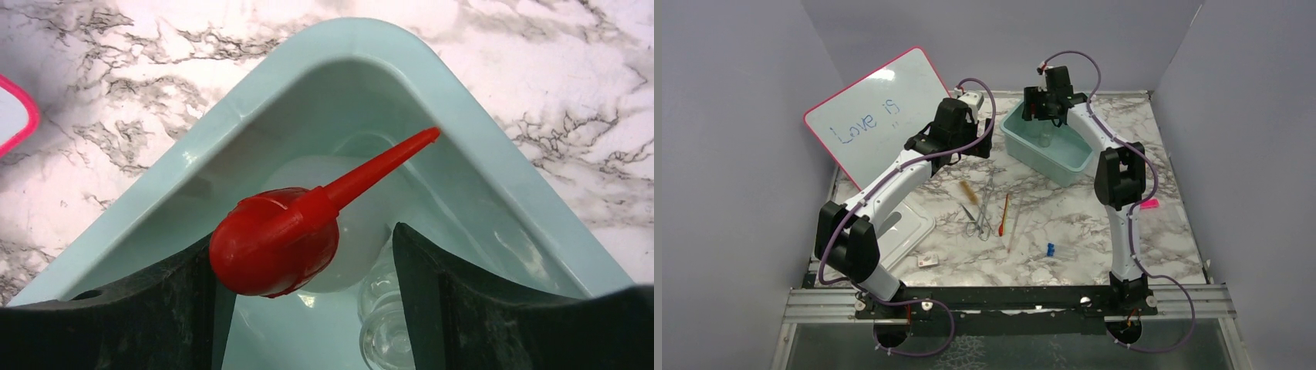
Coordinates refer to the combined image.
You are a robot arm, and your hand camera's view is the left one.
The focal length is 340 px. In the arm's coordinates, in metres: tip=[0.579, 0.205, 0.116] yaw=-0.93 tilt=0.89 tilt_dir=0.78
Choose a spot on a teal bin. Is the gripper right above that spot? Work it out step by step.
Teal bin: at (232, 116)
Spot straight below the gripper: (317, 229)
Error right in the image ~ -0.012 m
Error up in the image ~ 0.040 m
Image right, in the arm's axes = (cos(yaw), sin(yaw)) = (cos(-0.93), sin(-0.93)) = (0.598, -0.802)
Image up, in the arm's axes = (-sin(yaw), cos(yaw)) = (0.802, 0.598)
Move = error right * image right + error up * image up = -0.012 * (0.598, -0.802) + 0.040 * (0.802, 0.598) = (0.025, 0.034) m
Target = tip + move = (0.579, 0.205) + (0.025, 0.034) = (0.604, 0.239) m
Distance to move = sqrt(0.025**2 + 0.034**2) = 0.042 m
Lined up (within 0.02 m)? 0.042 >= 0.02, so no
